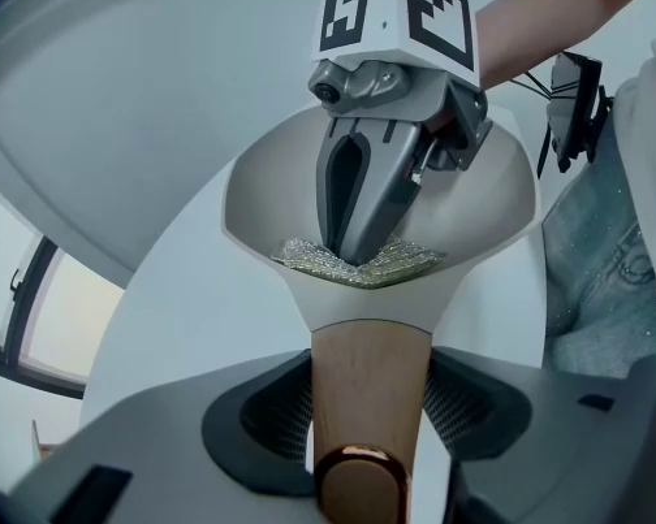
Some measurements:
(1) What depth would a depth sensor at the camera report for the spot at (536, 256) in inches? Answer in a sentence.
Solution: The camera is 5.9 inches from the spot at (536, 256).
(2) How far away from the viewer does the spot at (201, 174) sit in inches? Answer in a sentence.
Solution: The spot at (201, 174) sits about 43.1 inches away.
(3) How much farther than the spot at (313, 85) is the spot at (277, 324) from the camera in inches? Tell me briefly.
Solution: 4.7 inches farther.
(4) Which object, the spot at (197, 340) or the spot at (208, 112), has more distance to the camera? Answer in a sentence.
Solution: The more distant is the spot at (208, 112).
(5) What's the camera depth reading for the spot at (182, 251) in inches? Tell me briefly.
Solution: 12.9 inches from the camera.
